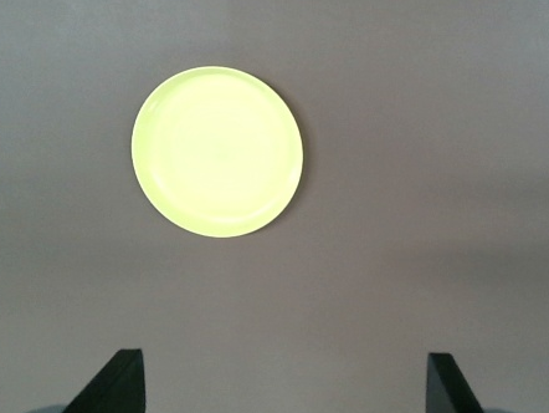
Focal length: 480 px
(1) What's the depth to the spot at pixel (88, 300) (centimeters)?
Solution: The spot at pixel (88, 300) sits about 61.2 centimeters away.
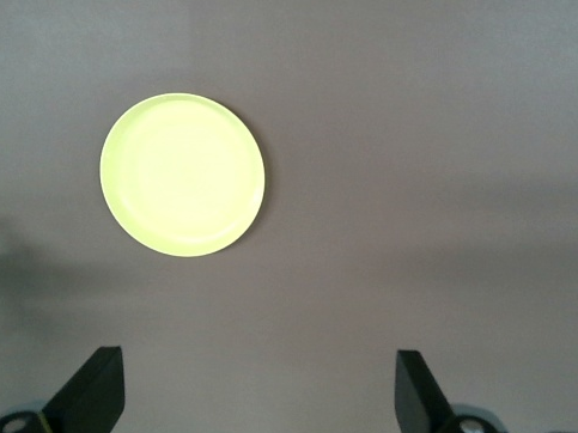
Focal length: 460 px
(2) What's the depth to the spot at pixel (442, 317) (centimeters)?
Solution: The spot at pixel (442, 317) sits about 56.0 centimeters away.
